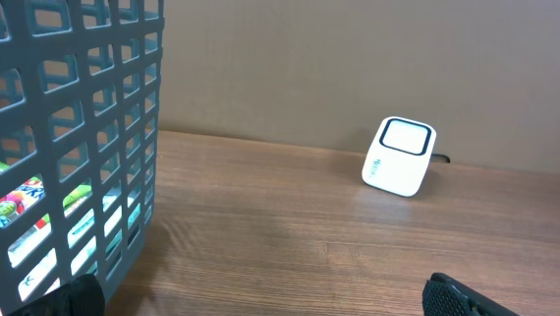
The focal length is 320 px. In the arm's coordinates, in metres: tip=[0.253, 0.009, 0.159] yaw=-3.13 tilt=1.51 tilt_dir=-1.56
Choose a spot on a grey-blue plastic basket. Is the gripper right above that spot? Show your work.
Grey-blue plastic basket: pixel (87, 126)
Spot straight below the gripper: below the picture
Offset right in the picture ~ -0.099 m
Offset up in the picture ~ 0.098 m
Picture right, in the arm's axes = (cos(yaw), sin(yaw)) = (cos(-3.13), sin(-3.13)) = (-1.000, -0.012)
Picture up, in the arm's axes = (-sin(yaw), cos(yaw)) = (0.012, -1.000)
Move = offset right * picture right + offset up * picture up = -0.099 * (-1.000, -0.012) + 0.098 * (0.012, -1.000) = (0.100, -0.097) m
New position = tip + move = (0.253, 0.009) + (0.100, -0.097) = (0.353, -0.088) m
Distance to move = sqrt(0.100**2 + (-0.097)**2) = 0.139 m
Lined up (within 0.02 m)? 0.139 >= 0.02, so no
